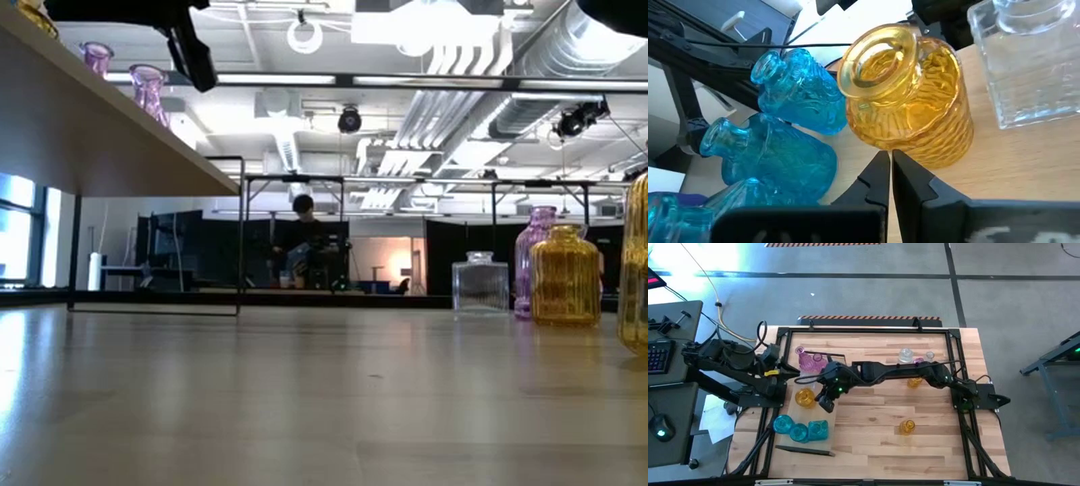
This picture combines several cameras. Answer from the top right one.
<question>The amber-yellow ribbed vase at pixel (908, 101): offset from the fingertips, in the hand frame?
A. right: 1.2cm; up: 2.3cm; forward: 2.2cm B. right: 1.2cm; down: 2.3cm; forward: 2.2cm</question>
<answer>A.</answer>
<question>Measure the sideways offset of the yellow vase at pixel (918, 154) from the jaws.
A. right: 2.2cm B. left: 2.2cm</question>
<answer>A.</answer>
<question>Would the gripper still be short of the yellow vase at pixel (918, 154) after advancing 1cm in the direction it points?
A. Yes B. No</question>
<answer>A.</answer>
